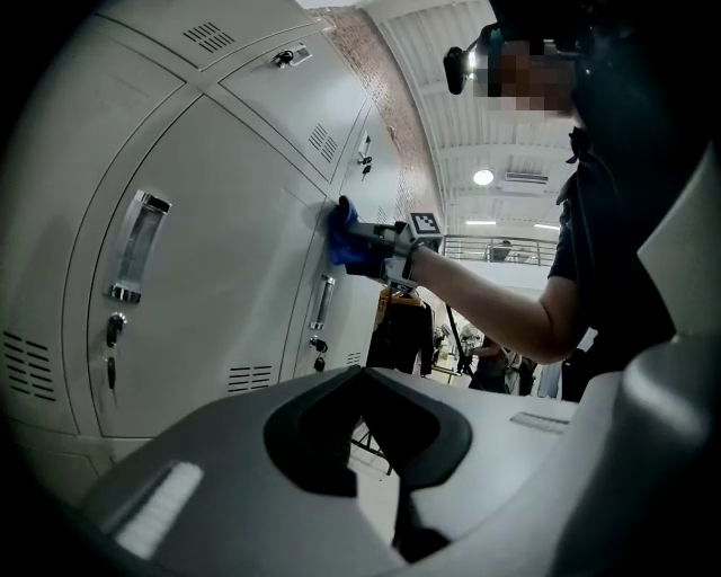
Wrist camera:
From the door @ <214, 272>, how far is the cloth @ <344, 231> in centimetres? Roughly is fine. 23
How far back from the lens is the surface at <286, 310> in centimetres? Roughly is fine. 26
nearer the camera? the cloth @ <344, 231> or the door @ <214, 272> door
If I'm looking through this camera, how far away is the surface at <214, 378> in centimetres? Roughly is fine. 16
From the camera, how far is the surface at <343, 363> in centimetres? Roughly is fine. 41
At what distance from the camera does the surface at <293, 287> appear in centimetres? Roughly is fine. 27
How far back from the lens is the surface at <279, 278> in centimetres? Roughly is fine. 24
The surface at <348, 206> — depth in centimetres? Roughly is fine. 31
